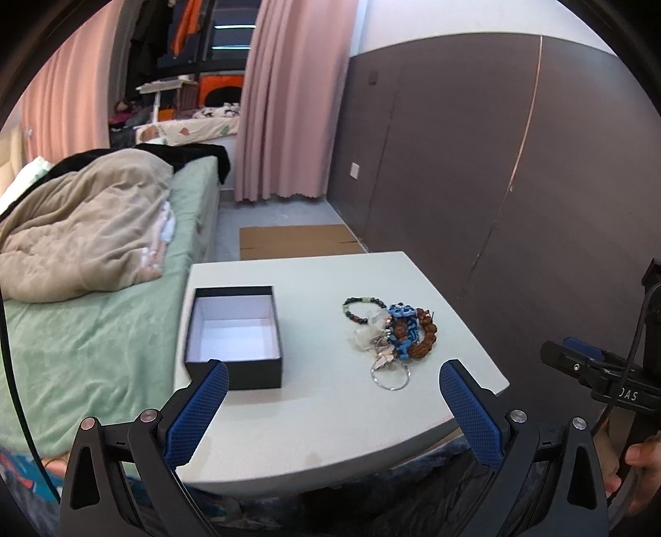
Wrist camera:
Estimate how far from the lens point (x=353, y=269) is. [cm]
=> approximately 47.7 cm
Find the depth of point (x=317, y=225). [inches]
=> approximately 62.6 in
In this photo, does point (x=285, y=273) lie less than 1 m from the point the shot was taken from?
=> yes
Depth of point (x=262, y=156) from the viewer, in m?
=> approximately 1.510 m
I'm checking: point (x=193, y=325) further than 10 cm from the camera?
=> yes
